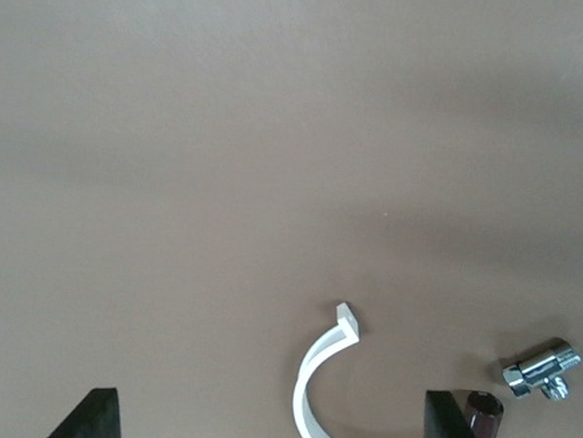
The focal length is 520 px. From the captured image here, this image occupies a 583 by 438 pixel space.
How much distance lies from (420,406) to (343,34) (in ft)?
1.03

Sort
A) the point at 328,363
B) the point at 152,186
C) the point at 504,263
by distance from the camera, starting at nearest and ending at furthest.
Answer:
the point at 504,263 < the point at 152,186 < the point at 328,363

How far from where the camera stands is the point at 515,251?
390 mm

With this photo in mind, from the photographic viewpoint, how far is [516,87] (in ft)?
1.16

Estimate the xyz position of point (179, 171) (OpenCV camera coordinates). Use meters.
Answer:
(-0.089, -0.038, 0.413)

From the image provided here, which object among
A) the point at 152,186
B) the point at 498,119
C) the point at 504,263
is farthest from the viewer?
the point at 152,186

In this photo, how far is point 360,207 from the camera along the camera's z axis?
0.40 metres

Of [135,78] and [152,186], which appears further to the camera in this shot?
[152,186]

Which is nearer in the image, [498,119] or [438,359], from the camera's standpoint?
[498,119]

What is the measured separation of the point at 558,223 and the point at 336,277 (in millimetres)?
173

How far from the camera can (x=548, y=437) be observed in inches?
17.18

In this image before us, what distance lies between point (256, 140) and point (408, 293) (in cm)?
17.1

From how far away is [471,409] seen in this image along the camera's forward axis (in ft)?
1.37

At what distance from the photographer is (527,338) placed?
41.1 centimetres

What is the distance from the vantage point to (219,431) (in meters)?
0.49

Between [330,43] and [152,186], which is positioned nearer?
[330,43]

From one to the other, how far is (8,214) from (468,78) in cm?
39.2

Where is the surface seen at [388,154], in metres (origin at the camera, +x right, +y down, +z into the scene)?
(0.072, -0.048, 0.382)

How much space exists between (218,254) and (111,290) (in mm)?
108

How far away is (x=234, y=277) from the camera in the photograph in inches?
17.16

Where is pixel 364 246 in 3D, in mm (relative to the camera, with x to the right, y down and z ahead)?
(58, 22, 408)

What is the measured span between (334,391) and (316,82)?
10.49 inches

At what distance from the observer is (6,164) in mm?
437
